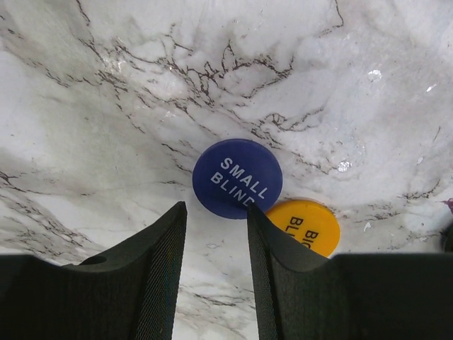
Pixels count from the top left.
> Left/right offset of the blue disc with respect to the end effector?
1.1 centimetres right.
> Distance from the jaw tips to the blue disc along the approach axis?
0.9 centimetres.
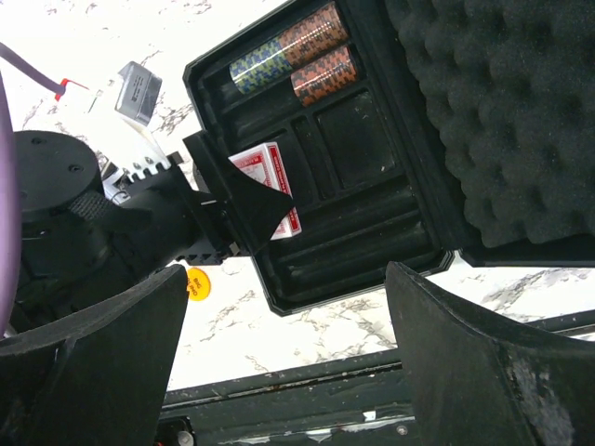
> Left/right offset of the red-backed card deck with respect to the end effector?
2.9 centimetres left.
> Distance from the jaw tips to the red-backed card deck along the approach axis?
18.5 centimetres.
